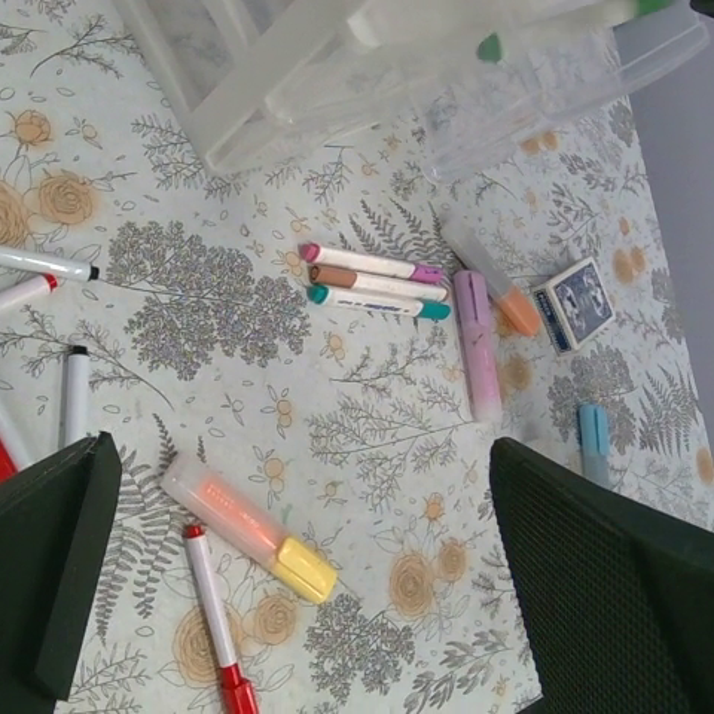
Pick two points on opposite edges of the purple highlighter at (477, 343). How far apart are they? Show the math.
True size: about 11.4 cm
Edges: (469, 271), (487, 421)
Apparent size = sqrt((487 - 469)^2 + (421 - 271)^2) = 151 px
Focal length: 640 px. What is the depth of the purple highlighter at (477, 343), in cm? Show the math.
Distance = focal length * true size / apparent size = 640 * 11.4 / 151 = 48.3 cm
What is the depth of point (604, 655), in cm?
9.1
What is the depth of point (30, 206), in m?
0.316
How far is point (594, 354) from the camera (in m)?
0.607
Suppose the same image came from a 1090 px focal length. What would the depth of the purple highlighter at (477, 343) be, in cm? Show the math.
Distance = focal length * true size / apparent size = 1090 * 11.4 / 151 = 82.3 cm
